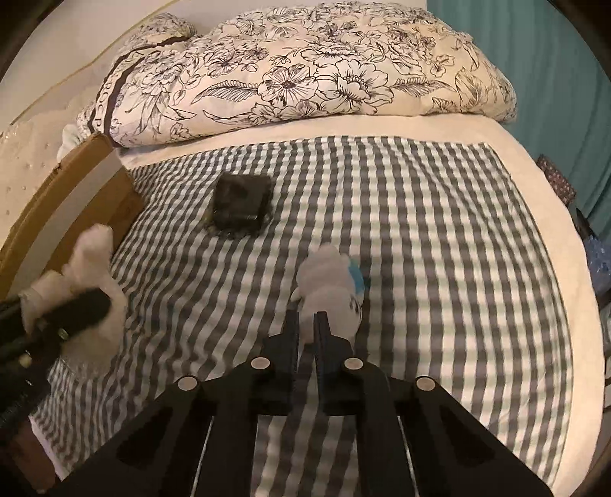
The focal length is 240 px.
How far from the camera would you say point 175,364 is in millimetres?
161

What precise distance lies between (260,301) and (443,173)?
0.25m

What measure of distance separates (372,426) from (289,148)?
1.098ft

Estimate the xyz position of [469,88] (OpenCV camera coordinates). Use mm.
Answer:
(320, -326, 283)

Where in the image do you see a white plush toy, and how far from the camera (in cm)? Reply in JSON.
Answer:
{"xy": [332, 291], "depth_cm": 14.0}

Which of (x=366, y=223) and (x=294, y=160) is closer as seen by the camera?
(x=366, y=223)

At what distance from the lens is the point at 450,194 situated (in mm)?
212

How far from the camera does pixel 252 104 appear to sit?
34.1cm

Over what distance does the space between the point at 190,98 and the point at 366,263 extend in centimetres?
43.1

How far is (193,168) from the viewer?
34.0cm

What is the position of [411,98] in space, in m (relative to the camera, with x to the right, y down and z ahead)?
(0.189, -0.281, 0.317)

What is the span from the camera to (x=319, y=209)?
9.38 inches

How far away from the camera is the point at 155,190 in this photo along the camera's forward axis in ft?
1.06

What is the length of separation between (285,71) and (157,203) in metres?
0.31

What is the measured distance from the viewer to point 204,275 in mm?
214

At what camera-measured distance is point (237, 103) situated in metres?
0.34

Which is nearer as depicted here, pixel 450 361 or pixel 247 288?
pixel 450 361

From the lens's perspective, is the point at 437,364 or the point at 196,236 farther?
the point at 196,236

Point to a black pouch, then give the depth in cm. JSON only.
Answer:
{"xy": [241, 205], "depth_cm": 21.5}
